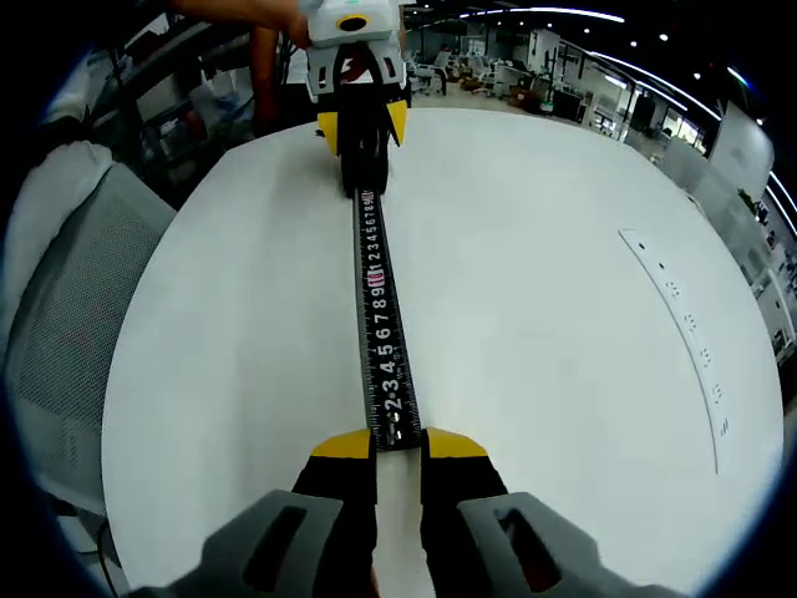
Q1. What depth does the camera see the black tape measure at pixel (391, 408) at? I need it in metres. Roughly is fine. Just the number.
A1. 0.12

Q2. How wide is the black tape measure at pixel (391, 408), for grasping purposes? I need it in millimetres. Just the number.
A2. 24

